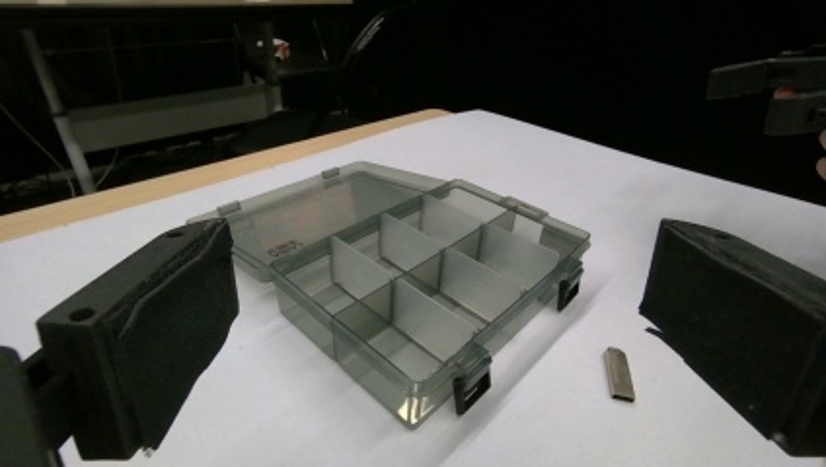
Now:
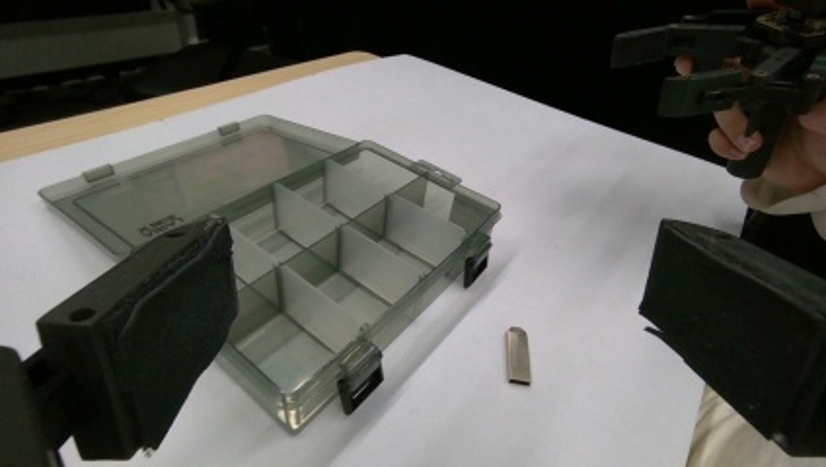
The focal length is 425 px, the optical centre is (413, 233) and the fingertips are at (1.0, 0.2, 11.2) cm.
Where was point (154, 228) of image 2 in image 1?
[280, 251]
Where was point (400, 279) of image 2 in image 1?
[500, 296]
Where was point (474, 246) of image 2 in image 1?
[568, 269]
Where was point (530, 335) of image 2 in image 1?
[628, 355]
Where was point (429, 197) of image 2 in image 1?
[517, 230]
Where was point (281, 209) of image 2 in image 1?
[386, 236]
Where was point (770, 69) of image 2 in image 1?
out of view
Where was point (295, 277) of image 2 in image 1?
[410, 289]
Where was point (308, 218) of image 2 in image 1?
[412, 244]
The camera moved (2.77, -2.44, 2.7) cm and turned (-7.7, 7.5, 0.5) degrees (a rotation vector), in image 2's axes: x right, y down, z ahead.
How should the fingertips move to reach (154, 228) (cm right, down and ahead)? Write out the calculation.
In image 1: (280, 251)
Lens distortion: small
Corrected for the turn = (280, 251) rotated by (7.7, -7.5, -0.5) degrees = (215, 195)
Parallax in x = 215 − 154 = 61 px
Pixels from centre = 215 − 413 = -198 px
Depth = (focal length × move right − pixels from centre × move ahead) ÷ parallax = (425 × 2.77 − (-198) × 2.7) ÷ 61 = (1177.25 − (-534.6)) ÷ 61 = 1711.85 ÷ 61 = 28.1 cm
Right of the camera = (x − centre x) × depth ÷ focal length = (154 − 413) × 28.1 ÷ 425 = -17.1 cm
Down from the camera = (y − centre y) × depth ÷ focal length = (228 − 233) × 28.1 ÷ 425 = -0.3 cm
Offset = (right, down, depth) − fingertips = (-17.1, -0.3, 28.1) − (1.0, 0.2, 11.2) = (-18.1, -0.5, 16.9) cm
Would closing now pinch that exact spot? no
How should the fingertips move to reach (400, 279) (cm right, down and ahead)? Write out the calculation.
In image 1: (500, 296)
Lens distortion: small
Corrected for the turn = (500, 296) rotated by (7.7, -7.5, -0.5) degrees = (443, 237)
Parallax in x = 443 − 400 = 43 px
Pixels from centre = 443 − 413 = 30 px
Depth = (focal length × move right − pixels from centre × move ahead) ÷ parallax = (425 × 2.77 − 30 × 2.7) ÷ 43 = (1177.25 − 81) ÷ 43 = 1096.25 ÷ 43 = 25.5 cm
Right of the camera = (x − centre x) × depth ÷ focal length = (400 − 413) × 25.5 ÷ 425 = -0.8 cm
Down from the camera = (y − centre y) × depth ÷ focal length = (279 − 233) × 25.5 ÷ 425 = 2.8 cm
Offset = (right, down, depth) − fingertips = (-0.8, 2.8, 25.5) − (1.0, 0.2, 11.2) = (-1.8, 2.6, 14.3) cm
Would closing now pinch that exact spot? no
